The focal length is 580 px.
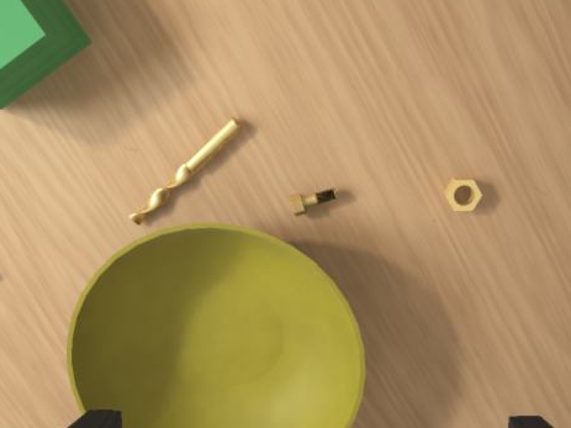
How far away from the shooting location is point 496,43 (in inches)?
13.29

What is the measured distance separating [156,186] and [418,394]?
0.226 m

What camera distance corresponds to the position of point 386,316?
38.3 cm

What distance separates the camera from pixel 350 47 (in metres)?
0.347

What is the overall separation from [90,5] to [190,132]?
0.095 meters

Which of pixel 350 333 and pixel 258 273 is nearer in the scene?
pixel 350 333

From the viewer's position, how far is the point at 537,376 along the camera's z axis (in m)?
0.381

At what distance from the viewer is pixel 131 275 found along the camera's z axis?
1.204 feet

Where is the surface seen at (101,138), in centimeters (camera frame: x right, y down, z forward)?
(-11.6, -4.8, 37.6)

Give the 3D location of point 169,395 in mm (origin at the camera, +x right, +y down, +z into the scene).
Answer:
(-78, 123, 399)

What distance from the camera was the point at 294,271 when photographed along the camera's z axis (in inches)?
14.30

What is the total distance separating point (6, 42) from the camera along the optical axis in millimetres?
311

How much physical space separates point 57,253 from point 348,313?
0.201m

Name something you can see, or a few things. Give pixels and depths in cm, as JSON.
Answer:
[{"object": "bolt", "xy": [310, 200], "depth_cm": 36.0}, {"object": "nut", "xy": [472, 199], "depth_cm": 35.1}, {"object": "bowl", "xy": [216, 337], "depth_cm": 39.4}]

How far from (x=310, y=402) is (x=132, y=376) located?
0.119 m

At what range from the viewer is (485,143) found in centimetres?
35.1
